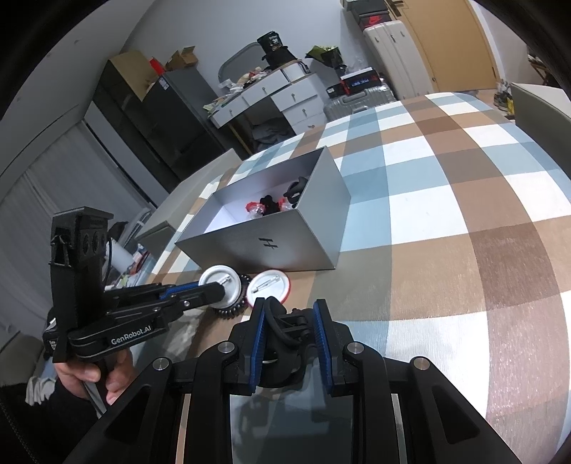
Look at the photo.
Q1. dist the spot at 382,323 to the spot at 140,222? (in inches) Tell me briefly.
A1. About 76.8 inches, straight-line.

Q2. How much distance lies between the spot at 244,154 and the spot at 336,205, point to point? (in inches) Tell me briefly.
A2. I get 84.5 inches.

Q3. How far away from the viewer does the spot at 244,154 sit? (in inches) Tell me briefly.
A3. Looks like 81.2 inches.

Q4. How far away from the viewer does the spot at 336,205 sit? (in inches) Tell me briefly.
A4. It's 7.4 inches away.

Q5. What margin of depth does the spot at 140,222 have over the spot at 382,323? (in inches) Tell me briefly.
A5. Looks like 55.3 inches.

